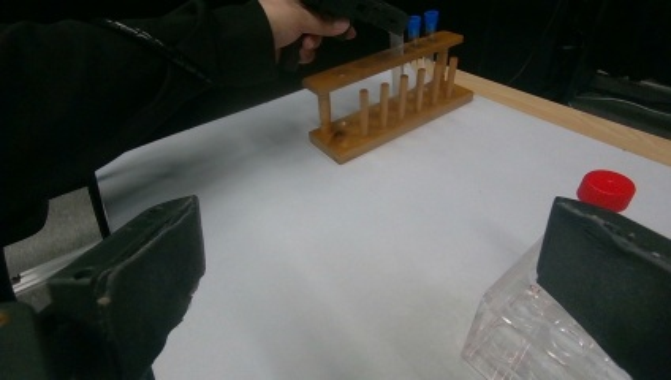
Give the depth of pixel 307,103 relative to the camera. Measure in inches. 20.9 inches
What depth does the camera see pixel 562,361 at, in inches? 6.3 inches
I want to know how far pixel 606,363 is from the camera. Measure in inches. 6.2 inches
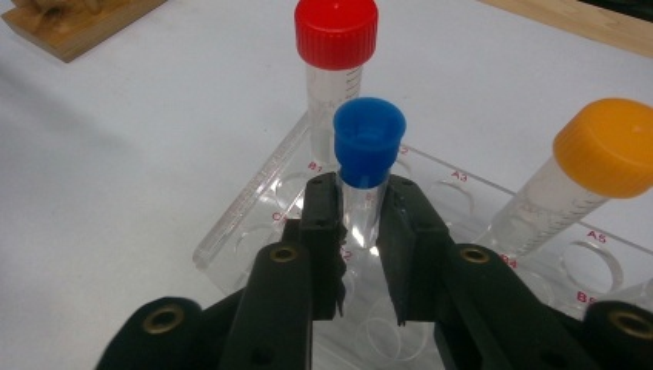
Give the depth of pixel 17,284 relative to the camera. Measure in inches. 6.7 inches
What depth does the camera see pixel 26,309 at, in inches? 6.4 inches
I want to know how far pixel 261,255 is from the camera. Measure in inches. 2.8 inches
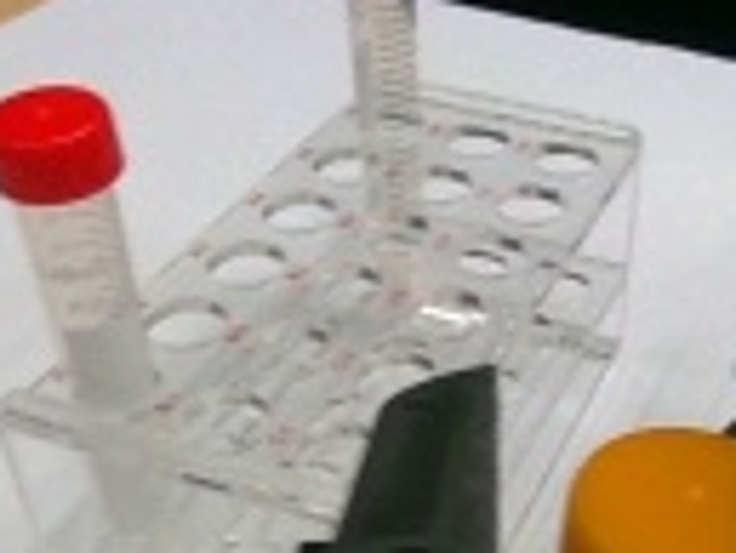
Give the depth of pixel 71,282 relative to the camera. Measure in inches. 8.8 inches
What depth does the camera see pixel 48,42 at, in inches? 21.7 inches
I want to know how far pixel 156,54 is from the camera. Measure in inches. 21.4 inches
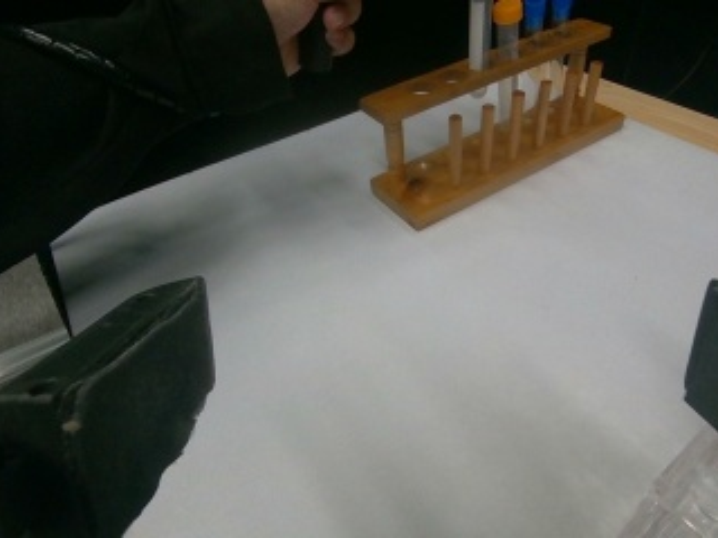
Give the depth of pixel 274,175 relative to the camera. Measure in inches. 18.0 inches
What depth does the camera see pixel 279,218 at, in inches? 16.1 inches
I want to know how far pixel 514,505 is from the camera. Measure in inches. 8.6 inches
